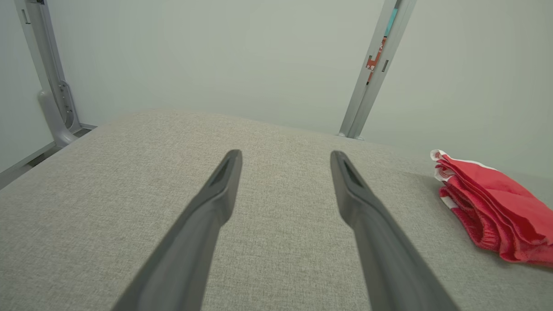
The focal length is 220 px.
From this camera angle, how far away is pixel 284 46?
64.0 centimetres

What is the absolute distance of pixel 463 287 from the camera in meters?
0.212

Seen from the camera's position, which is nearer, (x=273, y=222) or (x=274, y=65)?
(x=273, y=222)

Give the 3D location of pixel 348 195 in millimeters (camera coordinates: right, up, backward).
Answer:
(26, -14, -81)

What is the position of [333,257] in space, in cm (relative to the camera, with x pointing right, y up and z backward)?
(5.6, -9.9, -21.8)

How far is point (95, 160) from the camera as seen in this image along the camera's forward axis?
0.286 m

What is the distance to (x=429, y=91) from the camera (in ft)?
2.206

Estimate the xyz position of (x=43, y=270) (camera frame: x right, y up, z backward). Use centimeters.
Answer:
(-18.6, -9.2, -17.1)

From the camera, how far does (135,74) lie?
0.721 m

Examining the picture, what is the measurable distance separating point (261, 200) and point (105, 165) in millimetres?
203

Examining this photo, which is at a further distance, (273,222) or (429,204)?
(429,204)

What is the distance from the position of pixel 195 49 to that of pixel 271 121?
1.078 ft

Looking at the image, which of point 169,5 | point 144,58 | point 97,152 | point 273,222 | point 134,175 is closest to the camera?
point 273,222

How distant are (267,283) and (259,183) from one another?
12.0 cm

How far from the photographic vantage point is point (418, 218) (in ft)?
0.907

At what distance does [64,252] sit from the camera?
18.5 cm

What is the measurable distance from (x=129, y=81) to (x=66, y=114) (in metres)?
0.297

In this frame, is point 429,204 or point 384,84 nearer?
point 429,204

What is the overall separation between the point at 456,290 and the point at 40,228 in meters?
0.397

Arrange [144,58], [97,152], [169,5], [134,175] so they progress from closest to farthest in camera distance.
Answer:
[134,175] → [97,152] → [169,5] → [144,58]

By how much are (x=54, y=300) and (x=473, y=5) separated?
0.937 metres

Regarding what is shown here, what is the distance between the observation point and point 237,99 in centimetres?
74.0

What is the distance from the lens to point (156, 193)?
0.821 ft
